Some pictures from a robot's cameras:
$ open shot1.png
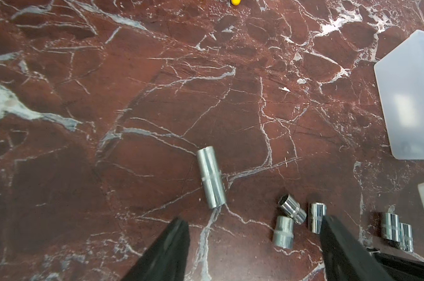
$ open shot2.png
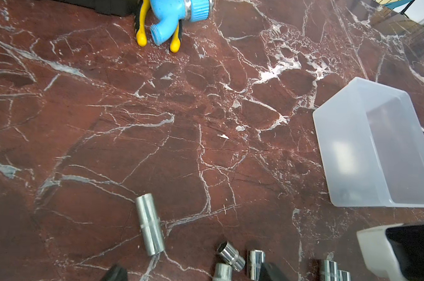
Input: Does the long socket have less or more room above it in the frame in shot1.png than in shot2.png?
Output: less
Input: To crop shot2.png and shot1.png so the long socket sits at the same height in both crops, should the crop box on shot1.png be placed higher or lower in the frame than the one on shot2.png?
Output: higher
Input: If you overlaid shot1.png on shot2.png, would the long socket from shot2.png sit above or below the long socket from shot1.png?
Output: below
